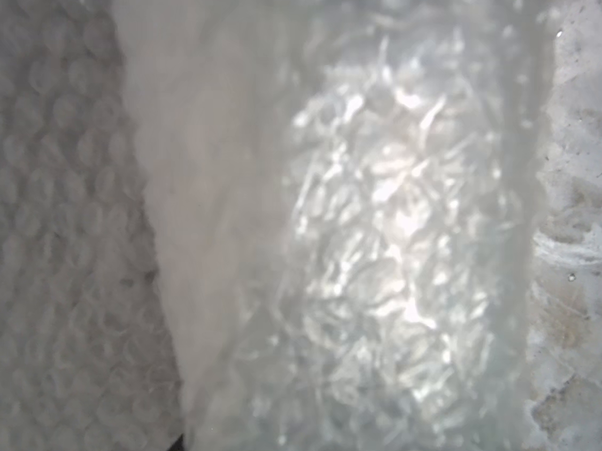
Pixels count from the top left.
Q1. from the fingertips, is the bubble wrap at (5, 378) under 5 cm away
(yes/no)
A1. No

